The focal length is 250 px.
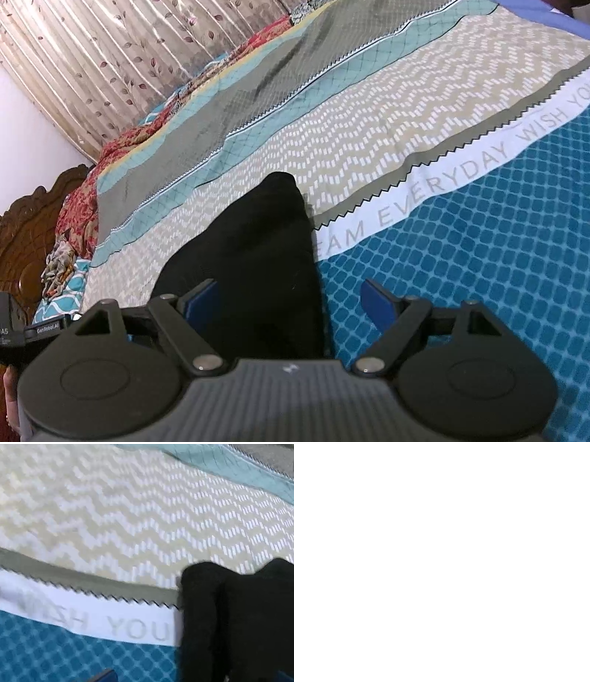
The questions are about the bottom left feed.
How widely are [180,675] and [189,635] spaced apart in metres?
0.034

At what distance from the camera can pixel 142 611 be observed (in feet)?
0.694

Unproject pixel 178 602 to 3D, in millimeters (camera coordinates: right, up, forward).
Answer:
(28, -36, 226)

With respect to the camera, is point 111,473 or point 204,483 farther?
point 204,483

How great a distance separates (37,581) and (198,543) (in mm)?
177

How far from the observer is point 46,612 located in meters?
0.185

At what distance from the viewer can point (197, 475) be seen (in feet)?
1.267

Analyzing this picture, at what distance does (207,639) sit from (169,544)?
0.407 feet

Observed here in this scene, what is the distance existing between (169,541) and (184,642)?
0.123 meters

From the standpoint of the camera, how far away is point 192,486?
0.360 m

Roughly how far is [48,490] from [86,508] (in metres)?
0.056

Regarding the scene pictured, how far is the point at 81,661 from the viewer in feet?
0.559

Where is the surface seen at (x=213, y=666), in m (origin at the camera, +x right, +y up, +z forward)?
(0.046, -0.072, 0.162)

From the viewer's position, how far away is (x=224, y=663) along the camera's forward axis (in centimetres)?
15.4

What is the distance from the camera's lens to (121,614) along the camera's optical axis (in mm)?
205

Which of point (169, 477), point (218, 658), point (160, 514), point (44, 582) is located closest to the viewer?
point (218, 658)

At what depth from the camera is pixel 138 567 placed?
0.240 m

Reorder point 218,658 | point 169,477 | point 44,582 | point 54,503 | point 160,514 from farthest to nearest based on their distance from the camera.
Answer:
point 169,477 → point 160,514 → point 54,503 → point 44,582 → point 218,658

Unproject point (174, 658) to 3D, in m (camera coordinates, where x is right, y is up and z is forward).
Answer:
(0.021, -0.075, 0.189)

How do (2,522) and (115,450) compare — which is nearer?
(2,522)

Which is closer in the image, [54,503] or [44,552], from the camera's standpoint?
[44,552]

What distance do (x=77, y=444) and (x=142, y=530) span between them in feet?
0.667

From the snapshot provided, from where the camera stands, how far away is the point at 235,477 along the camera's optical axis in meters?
0.422
